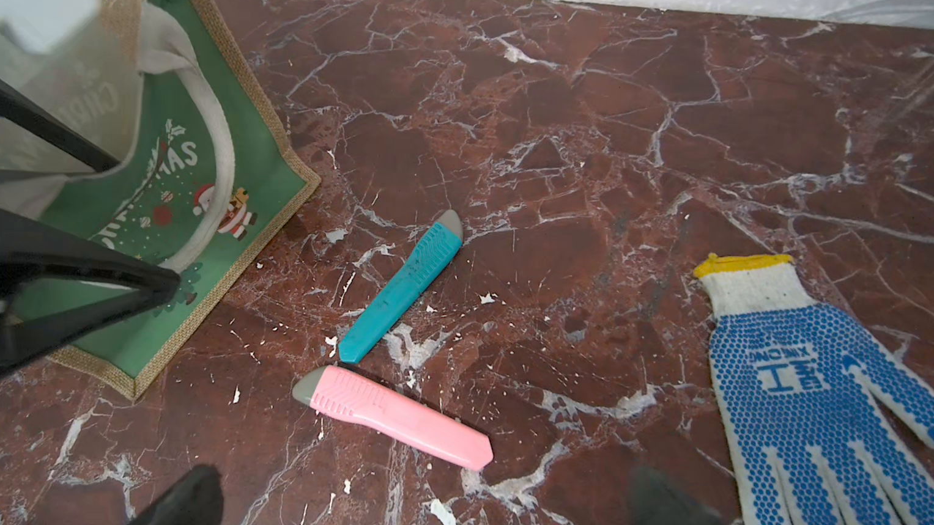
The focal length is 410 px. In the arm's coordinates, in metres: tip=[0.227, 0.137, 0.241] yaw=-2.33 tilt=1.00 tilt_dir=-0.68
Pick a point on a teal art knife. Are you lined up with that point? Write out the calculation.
Teal art knife: at (441, 242)
Where the gripper would land if it went straight down: (463, 501)
Error right in the image ~ -0.011 m
Error up in the image ~ 0.188 m
Image right, in the arm's axes = (cos(yaw), sin(yaw)) = (cos(-2.33), sin(-2.33)) = (-0.688, -0.725)
Image up, in the arm's axes = (-sin(yaw), cos(yaw)) = (0.725, -0.688)
Move = error right * image right + error up * image up = -0.011 * (-0.688, -0.725) + 0.188 * (0.725, -0.688) = (0.144, -0.121) m
Goal = tip + move = (0.227, 0.137) + (0.144, -0.121) = (0.371, 0.016) m
Distance to move = sqrt(0.144**2 + (-0.121)**2) = 0.188 m
Lined up (within 0.02 m)? 0.188 >= 0.02, so no
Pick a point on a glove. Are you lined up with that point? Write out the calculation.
Glove: at (832, 481)
Where the gripper would land if it went straight down: (463, 501)
Error right in the image ~ 0.244 m
Error up in the image ~ 0.012 m
Image right, in the arm's axes = (cos(yaw), sin(yaw)) = (cos(-2.33), sin(-2.33)) = (-0.688, -0.725)
Image up, in the arm's axes = (-sin(yaw), cos(yaw)) = (0.725, -0.688)
Move = error right * image right + error up * image up = 0.244 * (-0.688, -0.725) + 0.012 * (0.725, -0.688) = (-0.159, -0.185) m
Goal = tip + move = (0.227, 0.137) + (-0.159, -0.185) = (0.068, -0.048) m
Distance to move = sqrt((-0.159)**2 + (-0.185)**2) = 0.244 m
Lined up (within 0.02 m)? 0.244 >= 0.02, so no
